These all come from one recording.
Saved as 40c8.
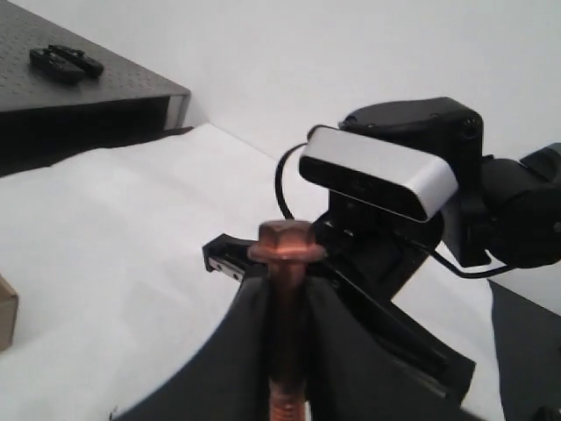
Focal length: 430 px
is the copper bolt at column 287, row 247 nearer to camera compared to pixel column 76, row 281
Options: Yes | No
Yes
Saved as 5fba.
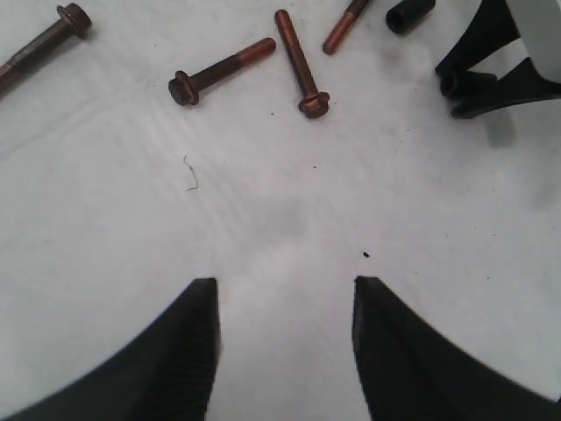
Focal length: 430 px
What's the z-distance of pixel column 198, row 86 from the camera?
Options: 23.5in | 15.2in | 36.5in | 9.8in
9.8in
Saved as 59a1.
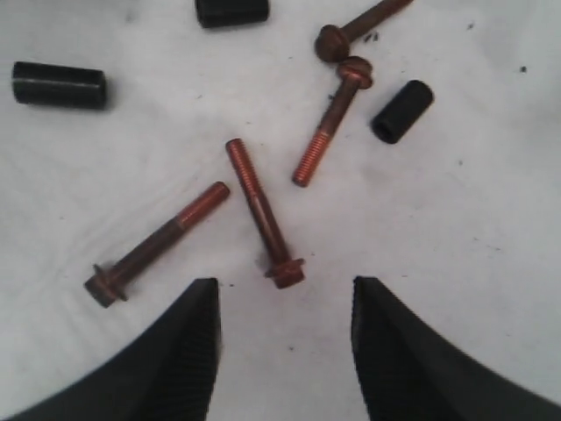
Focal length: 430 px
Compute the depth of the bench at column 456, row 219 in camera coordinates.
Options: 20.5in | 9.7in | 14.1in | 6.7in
9.7in
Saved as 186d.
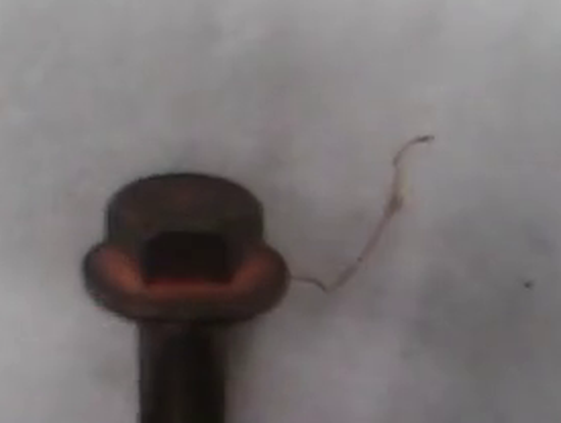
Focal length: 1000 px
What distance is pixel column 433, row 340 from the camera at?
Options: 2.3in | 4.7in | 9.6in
4.7in
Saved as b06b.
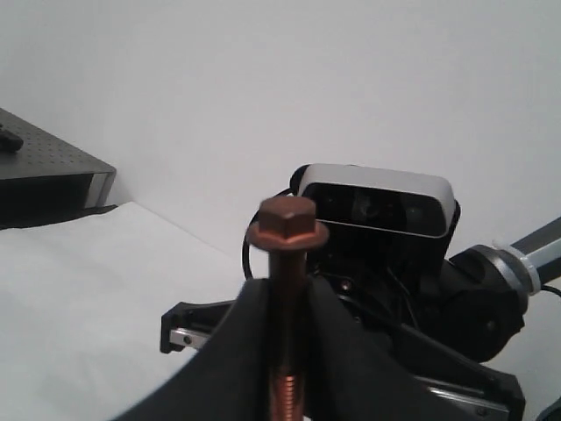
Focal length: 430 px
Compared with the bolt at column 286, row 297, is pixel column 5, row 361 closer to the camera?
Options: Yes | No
No
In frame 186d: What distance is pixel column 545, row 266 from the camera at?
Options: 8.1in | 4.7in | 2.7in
4.7in
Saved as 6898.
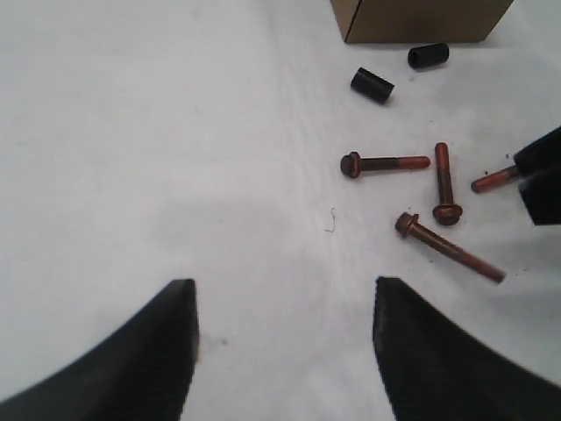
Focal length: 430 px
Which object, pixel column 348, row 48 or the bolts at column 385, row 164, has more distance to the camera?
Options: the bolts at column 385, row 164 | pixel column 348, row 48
pixel column 348, row 48
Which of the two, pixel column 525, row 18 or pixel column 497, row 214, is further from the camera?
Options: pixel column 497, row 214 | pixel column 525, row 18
pixel column 525, row 18
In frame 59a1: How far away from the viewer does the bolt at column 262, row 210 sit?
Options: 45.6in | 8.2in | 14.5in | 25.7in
8.2in
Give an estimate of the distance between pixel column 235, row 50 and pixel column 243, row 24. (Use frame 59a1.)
0.5in
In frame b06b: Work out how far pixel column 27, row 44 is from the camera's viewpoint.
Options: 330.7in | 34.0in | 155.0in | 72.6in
34.0in
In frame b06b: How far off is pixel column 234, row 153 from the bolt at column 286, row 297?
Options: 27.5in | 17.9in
27.5in
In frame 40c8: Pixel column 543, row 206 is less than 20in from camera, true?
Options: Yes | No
Yes
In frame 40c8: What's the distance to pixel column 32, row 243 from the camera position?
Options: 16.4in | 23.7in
16.4in
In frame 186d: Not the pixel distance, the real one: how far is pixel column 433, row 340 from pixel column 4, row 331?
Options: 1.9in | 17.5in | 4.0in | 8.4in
1.9in
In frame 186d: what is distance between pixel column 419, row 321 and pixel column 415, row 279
0.2in
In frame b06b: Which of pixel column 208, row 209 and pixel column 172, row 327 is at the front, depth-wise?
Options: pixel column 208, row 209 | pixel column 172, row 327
pixel column 172, row 327
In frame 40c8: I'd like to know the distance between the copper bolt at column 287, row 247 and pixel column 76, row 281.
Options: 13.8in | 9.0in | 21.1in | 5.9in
13.8in
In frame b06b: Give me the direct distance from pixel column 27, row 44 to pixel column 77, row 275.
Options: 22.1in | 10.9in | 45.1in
22.1in
